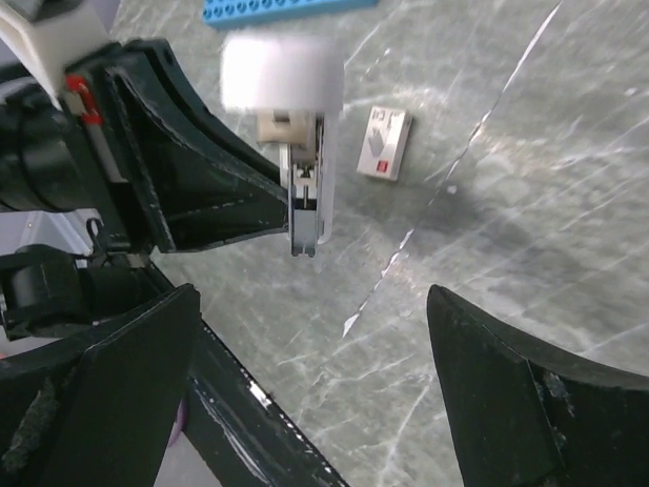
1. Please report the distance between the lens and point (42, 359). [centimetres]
8.0cm
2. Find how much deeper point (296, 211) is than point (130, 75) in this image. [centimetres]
4.2cm
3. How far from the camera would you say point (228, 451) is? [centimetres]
42.5cm
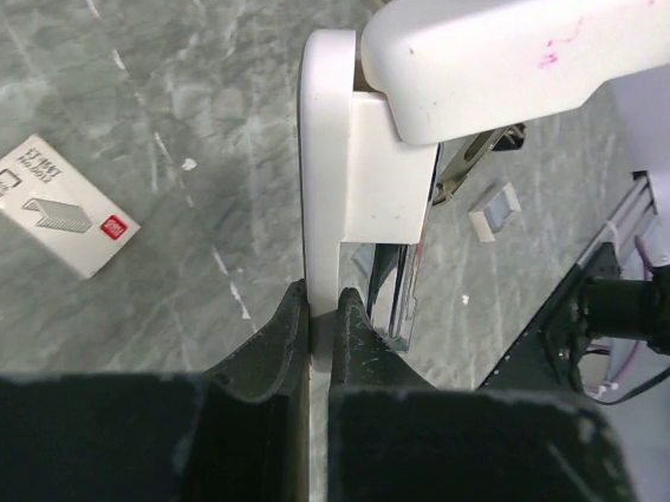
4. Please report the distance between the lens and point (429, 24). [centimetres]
7.6cm
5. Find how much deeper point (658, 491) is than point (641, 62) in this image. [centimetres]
57.9cm
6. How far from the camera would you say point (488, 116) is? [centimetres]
8.1cm
